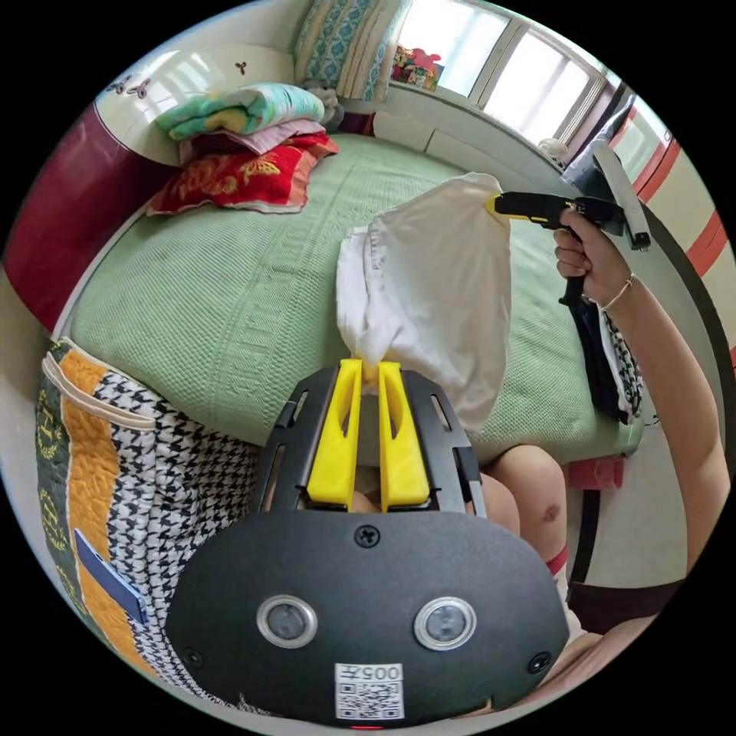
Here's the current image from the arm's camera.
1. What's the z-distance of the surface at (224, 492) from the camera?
Roughly 37.6 centimetres.
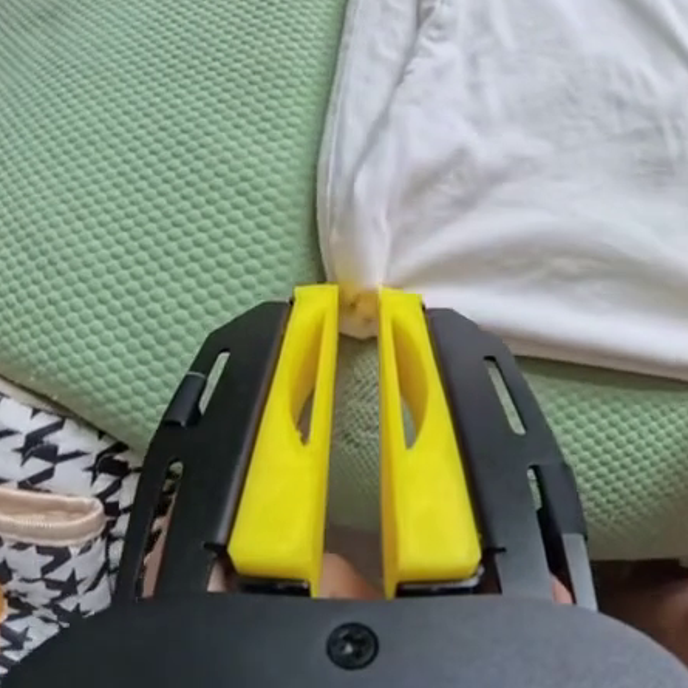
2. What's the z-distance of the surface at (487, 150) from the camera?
Roughly 22.2 centimetres.
